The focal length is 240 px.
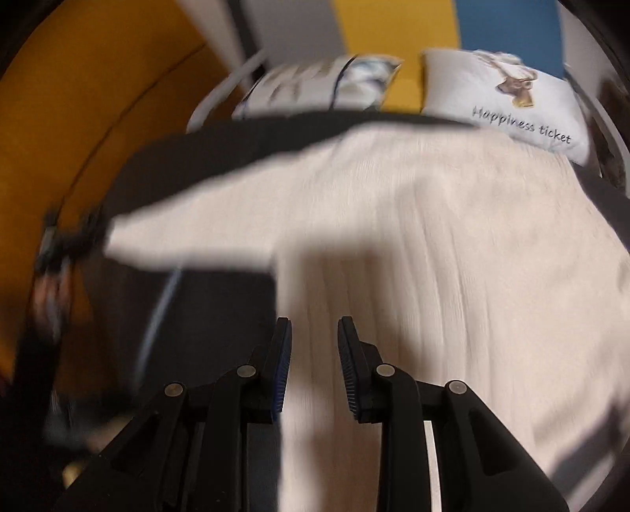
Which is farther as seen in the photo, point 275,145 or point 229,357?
point 275,145

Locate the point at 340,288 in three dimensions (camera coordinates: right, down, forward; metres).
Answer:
(0.024, 0.021, 0.199)

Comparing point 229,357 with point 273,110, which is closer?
point 229,357

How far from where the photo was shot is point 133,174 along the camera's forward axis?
25.06 inches

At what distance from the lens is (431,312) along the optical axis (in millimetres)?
163

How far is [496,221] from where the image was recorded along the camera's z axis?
0.168 meters

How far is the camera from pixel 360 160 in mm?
241

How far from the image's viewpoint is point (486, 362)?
0.132m

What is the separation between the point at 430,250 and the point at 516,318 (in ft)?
0.310

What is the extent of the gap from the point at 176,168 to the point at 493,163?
0.597 meters

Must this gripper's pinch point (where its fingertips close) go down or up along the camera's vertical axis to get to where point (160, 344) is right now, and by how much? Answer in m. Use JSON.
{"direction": "down", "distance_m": 0.070}

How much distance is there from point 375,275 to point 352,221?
58mm

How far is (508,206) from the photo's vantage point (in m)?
0.167

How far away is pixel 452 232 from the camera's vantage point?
0.180 m

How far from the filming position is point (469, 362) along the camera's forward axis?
13.8 centimetres

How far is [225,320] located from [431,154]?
28.1 cm

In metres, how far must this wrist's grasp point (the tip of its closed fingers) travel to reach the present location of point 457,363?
0.111

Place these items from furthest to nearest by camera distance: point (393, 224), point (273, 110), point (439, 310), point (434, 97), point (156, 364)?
point (273, 110)
point (434, 97)
point (156, 364)
point (393, 224)
point (439, 310)

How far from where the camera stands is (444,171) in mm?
202

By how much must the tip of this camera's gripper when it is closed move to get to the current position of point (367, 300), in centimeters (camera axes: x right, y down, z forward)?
(4.3, -0.7, 5.7)

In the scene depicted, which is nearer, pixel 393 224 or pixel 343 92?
pixel 393 224

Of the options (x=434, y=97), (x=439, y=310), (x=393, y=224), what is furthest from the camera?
(x=434, y=97)

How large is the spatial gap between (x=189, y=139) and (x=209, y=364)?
0.558 meters

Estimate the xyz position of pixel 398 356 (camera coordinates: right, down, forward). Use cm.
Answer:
(6.4, 6.8, 16.1)

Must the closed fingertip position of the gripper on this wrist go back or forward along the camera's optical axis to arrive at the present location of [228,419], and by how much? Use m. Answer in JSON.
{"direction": "back", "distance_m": 0.075}

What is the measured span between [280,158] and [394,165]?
0.579 ft

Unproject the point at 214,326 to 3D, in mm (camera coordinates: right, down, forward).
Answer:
(-106, 68, 243)
